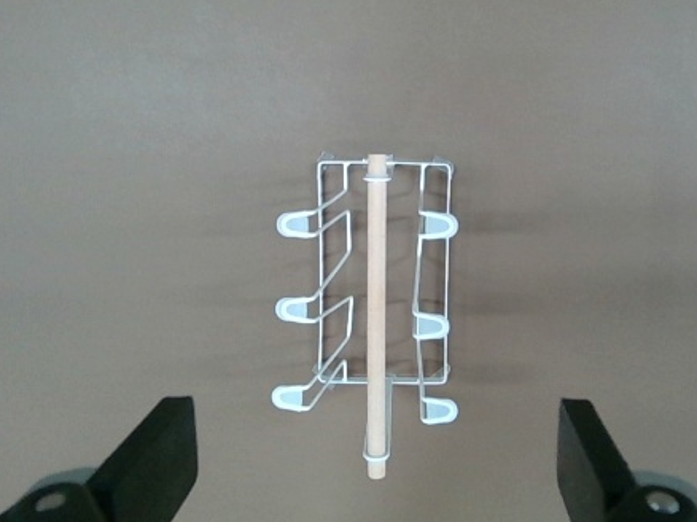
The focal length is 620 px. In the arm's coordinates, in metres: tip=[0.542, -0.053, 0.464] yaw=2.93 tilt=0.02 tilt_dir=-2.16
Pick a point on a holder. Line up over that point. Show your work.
Holder: pixel (373, 309)
Where the gripper would land: (402, 232)
Gap right in the picture ≈ -0.020 m
Gap up in the picture ≈ -0.036 m
Picture right, in the arm's axes = (cos(yaw), sin(yaw)) = (cos(2.93), sin(2.93)) = (-0.978, 0.210)
Picture up, in the arm's axes = (-sin(yaw), cos(yaw)) = (-0.210, -0.978)
Move = gap right × picture right + gap up × picture up = -0.020 × (-0.978, 0.210) + (-0.036) × (-0.210, -0.978) = (0.027, 0.031) m
Goal = tip + move = (0.542, -0.053) + (0.027, 0.031) = (0.569, -0.022) m
Length of the move = √(0.027² + 0.031²) = 0.041 m
Lined up already (within 0.02 m)? 0.041 ≥ 0.02, so no
